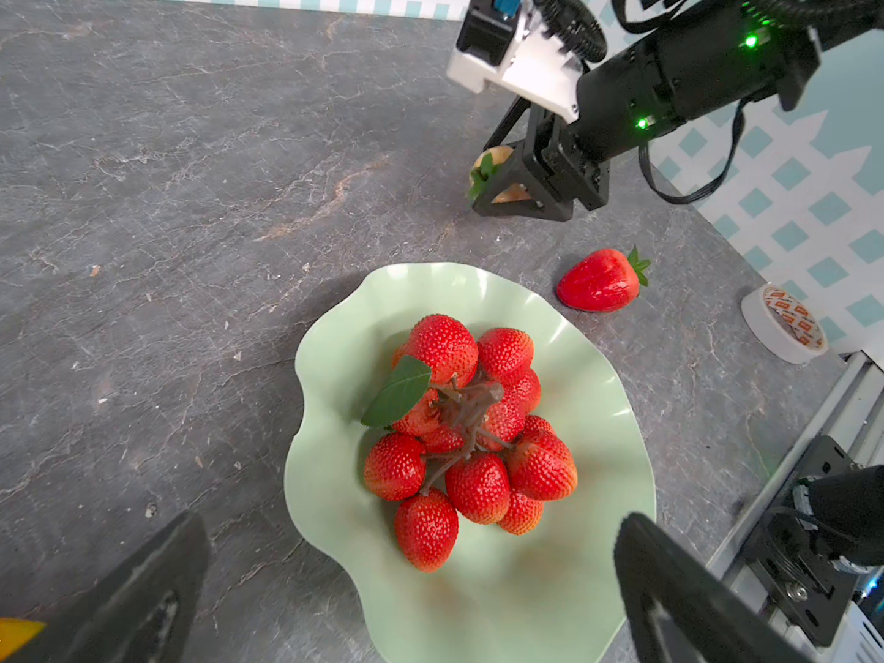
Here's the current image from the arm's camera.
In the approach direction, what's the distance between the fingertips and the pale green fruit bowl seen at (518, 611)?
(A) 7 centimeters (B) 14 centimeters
A
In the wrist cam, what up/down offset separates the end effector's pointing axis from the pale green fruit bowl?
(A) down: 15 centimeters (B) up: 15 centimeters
A
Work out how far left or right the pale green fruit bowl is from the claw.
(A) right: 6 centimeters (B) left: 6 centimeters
A
